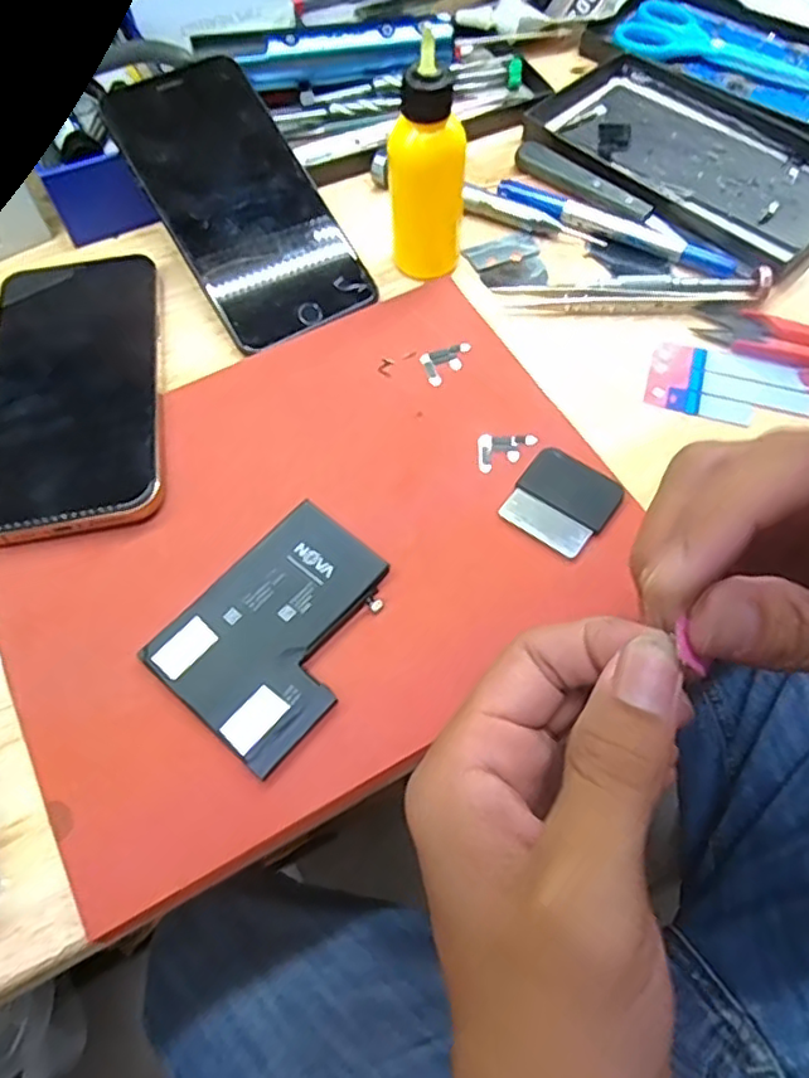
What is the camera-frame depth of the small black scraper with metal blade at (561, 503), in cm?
29.3
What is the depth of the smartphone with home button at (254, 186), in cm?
34.4
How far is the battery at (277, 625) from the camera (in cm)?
26.5
